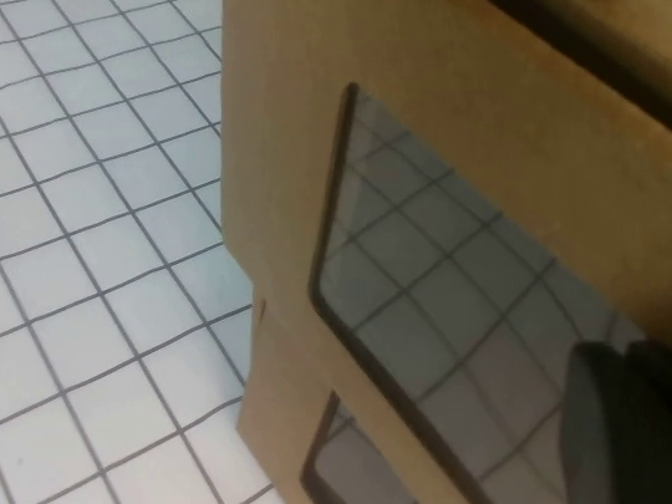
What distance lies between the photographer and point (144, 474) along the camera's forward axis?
36.7cm

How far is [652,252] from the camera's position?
11.0cm

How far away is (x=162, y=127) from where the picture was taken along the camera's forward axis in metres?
0.521

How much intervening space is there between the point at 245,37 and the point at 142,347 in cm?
26.1

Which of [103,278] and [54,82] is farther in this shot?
[54,82]

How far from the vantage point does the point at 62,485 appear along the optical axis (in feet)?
1.176

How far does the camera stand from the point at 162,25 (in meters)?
0.595

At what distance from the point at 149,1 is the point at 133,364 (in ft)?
1.112

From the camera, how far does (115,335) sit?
41.2cm

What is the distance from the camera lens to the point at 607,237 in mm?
115

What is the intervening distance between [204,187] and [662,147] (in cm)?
40.8

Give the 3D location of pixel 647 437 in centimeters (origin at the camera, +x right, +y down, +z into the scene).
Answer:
(3.4, 2.0, 8.3)

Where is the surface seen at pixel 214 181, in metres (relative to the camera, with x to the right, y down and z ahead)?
(-0.080, -0.047, 0.495)

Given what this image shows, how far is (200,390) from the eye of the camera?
39.8cm

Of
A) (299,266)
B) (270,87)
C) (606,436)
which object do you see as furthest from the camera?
(299,266)

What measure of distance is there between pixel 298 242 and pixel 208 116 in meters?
0.342

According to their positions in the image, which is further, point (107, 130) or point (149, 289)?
point (107, 130)

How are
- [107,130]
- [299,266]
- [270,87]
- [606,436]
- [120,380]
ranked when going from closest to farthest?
[606,436] < [270,87] < [299,266] < [120,380] < [107,130]

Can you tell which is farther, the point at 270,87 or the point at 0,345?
the point at 0,345

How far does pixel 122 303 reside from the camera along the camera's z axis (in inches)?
16.76

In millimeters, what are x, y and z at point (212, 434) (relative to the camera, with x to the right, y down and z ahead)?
(-63, 93, 383)

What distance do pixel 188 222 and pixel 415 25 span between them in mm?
353
